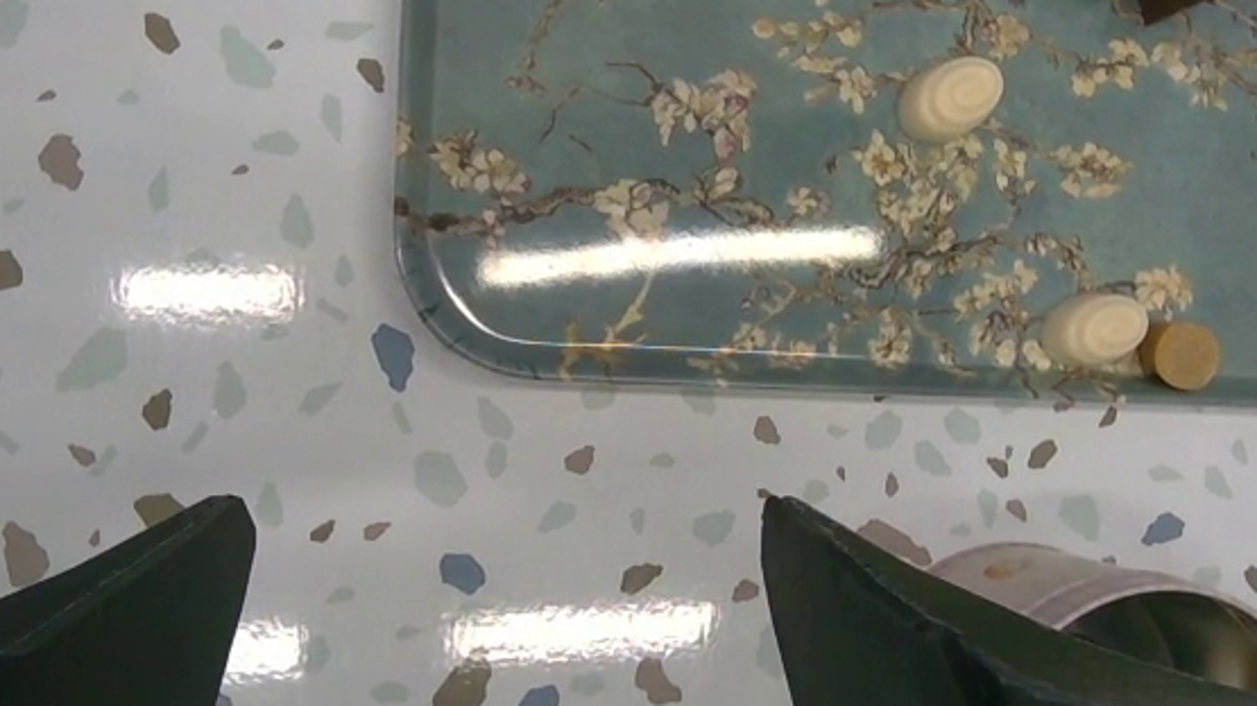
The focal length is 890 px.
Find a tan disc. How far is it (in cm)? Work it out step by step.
Pixel: (1178, 349)
Edge pixels: (1179, 324), (1179, 390)
Size in pixels = 390 - 324 = 66 px
Actual size ≈ 2.4 cm
Distance = focal length · actual size / size in pixels = 890 · 2.4 / 66 = 32.4 cm
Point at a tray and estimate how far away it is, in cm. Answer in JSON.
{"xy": [676, 14], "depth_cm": 29.8}
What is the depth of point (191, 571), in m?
0.121
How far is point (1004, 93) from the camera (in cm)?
31.9
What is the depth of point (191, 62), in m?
0.274
